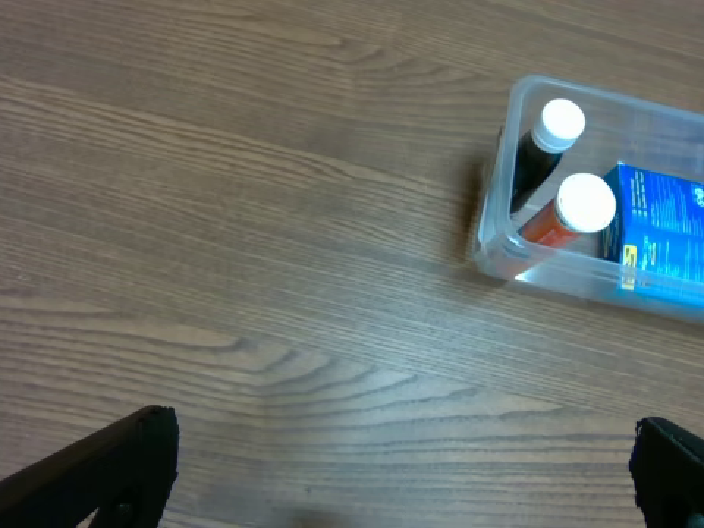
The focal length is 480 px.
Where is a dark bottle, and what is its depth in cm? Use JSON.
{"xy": [556, 131], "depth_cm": 30.3}
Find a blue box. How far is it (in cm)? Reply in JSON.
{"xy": [654, 239], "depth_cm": 38.1}
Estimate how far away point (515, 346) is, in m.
0.38
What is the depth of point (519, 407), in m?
0.37
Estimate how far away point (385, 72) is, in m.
0.43
